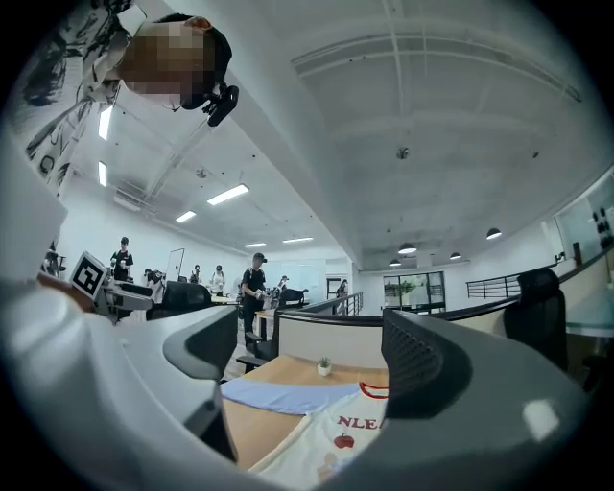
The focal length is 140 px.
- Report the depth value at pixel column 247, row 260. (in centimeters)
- About 649.0cm.
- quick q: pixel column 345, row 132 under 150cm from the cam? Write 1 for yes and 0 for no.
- 0
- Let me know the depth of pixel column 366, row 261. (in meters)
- About 6.546m.
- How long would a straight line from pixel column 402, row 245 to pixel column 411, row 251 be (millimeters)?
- About 324mm.
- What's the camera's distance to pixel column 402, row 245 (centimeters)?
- About 360.2cm.
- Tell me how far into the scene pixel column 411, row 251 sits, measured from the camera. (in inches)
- About 140.3in.
